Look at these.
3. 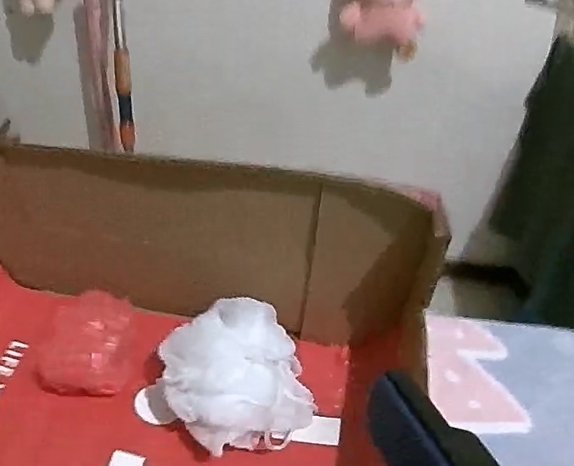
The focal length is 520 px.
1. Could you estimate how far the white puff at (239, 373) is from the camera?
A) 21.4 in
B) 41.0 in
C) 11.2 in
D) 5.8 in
C
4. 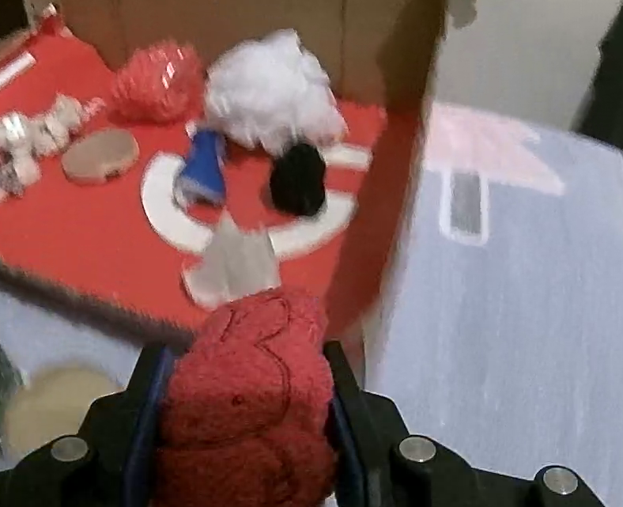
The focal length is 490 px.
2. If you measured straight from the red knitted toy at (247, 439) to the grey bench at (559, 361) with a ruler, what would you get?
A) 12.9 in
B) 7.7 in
B
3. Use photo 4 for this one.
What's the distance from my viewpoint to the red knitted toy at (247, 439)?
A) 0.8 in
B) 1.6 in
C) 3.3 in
C
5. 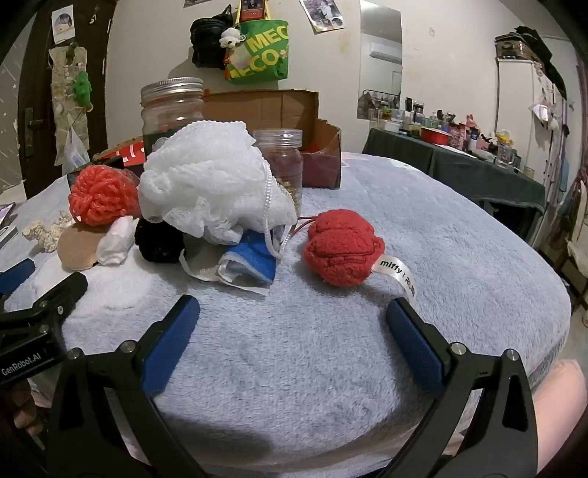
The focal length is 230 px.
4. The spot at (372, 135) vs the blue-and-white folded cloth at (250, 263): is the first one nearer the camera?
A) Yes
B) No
B
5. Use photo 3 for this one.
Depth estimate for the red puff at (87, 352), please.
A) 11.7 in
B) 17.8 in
A
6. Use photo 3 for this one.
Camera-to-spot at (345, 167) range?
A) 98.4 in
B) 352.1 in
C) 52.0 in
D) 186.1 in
C
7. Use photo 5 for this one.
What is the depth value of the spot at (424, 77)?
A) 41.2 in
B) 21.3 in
A
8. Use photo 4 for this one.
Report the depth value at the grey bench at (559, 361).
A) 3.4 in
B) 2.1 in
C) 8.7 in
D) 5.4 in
C
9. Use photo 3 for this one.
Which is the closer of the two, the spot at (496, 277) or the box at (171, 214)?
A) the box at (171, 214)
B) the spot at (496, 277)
A
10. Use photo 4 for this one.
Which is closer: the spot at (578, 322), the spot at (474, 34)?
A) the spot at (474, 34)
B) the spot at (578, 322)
B
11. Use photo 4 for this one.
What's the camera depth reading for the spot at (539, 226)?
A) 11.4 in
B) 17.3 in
A
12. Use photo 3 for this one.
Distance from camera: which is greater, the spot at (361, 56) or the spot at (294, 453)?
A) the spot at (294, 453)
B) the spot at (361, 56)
B
